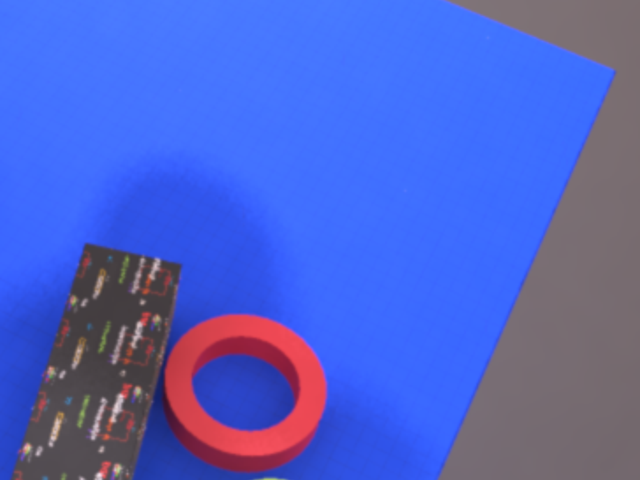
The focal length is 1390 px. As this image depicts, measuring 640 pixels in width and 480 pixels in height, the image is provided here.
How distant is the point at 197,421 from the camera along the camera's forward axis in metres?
0.938

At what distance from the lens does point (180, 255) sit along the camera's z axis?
1047 millimetres

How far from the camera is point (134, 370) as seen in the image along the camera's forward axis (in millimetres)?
905

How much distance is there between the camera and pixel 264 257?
1060 millimetres

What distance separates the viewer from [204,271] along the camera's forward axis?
1042 mm

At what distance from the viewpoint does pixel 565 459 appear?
5.647 feet

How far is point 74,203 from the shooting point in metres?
1.059

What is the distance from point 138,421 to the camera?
34.77 inches

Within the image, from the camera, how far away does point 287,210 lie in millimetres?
1091
